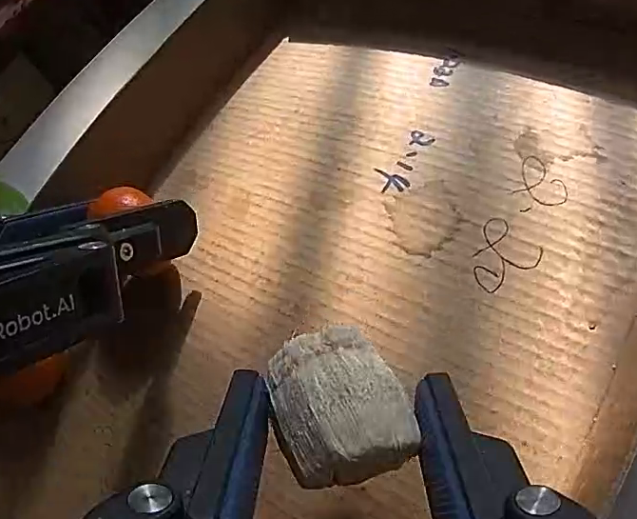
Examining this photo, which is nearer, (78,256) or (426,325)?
(78,256)

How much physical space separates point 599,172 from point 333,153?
0.306ft

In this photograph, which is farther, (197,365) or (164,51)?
(164,51)

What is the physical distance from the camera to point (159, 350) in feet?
0.632

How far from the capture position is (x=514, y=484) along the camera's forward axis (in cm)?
8.4

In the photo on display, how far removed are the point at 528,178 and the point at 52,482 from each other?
0.631 ft

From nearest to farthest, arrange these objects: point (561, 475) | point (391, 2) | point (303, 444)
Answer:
point (303, 444) < point (561, 475) < point (391, 2)

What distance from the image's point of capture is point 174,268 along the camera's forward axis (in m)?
0.208

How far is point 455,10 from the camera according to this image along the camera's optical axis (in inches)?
8.82

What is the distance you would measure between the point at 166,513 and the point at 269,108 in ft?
0.610

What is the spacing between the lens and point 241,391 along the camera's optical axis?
0.366 ft

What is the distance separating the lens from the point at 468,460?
0.090 metres

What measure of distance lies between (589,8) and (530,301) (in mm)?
120

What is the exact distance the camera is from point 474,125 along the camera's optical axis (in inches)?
7.62

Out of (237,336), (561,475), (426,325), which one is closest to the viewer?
(561,475)

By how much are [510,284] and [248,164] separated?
111 mm

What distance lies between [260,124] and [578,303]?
0.141 meters

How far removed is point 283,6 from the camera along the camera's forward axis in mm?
264

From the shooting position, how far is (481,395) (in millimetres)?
149

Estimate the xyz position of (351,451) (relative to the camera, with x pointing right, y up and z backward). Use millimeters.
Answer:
(6, -36, -106)

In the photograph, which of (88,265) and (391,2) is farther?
(391,2)

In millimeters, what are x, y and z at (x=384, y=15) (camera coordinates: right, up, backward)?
(29, 106, -239)

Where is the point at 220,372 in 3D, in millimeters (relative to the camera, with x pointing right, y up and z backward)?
(-31, -36, -180)
